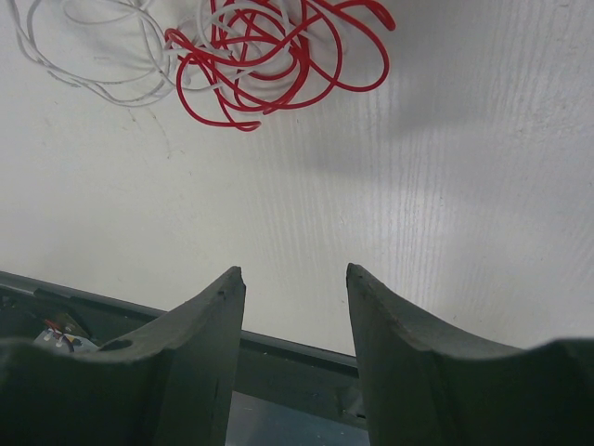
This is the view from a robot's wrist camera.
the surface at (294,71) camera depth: 0.166 m
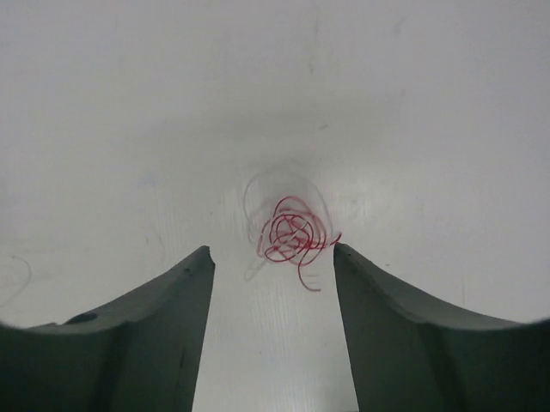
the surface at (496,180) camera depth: 0.377 m
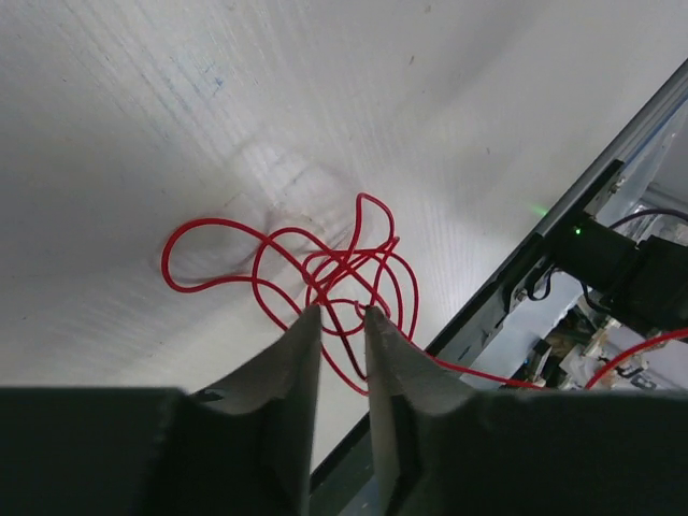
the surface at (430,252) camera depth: 0.246 m
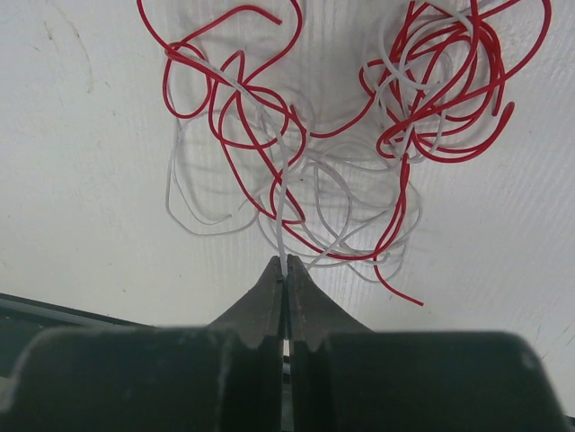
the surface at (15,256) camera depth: 0.300 m
